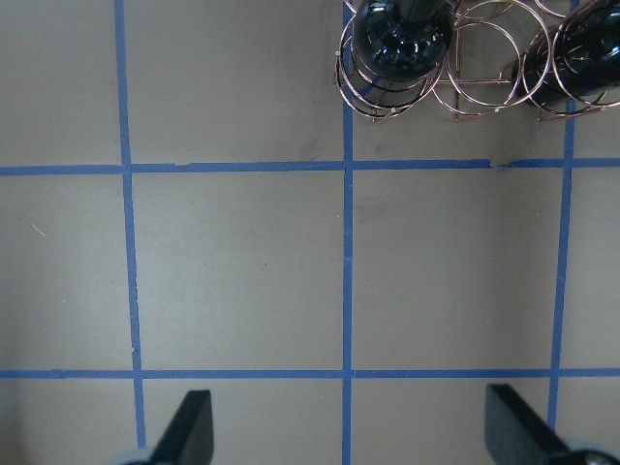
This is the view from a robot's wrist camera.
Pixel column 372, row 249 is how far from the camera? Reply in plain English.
Seen from the camera, pixel column 372, row 249 lies at a depth of 498 mm.
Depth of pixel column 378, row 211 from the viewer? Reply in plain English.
The range from the camera to pixel column 378, row 211 is 493 mm.
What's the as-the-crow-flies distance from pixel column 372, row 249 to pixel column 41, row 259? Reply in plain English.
Between pixel column 372, row 249 and pixel column 41, row 259, the distance is 376 mm.
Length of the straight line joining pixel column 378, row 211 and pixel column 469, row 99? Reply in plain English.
The distance separating pixel column 378, row 211 and pixel column 469, row 99 is roughly 146 mm.
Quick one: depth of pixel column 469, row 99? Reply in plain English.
Seen from the camera, pixel column 469, row 99 lies at a depth of 443 mm.
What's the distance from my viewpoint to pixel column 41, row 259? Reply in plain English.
The distance from the camera to pixel column 41, row 259 is 508 mm.
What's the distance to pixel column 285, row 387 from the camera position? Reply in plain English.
The camera sees pixel column 285, row 387 at a depth of 521 mm.
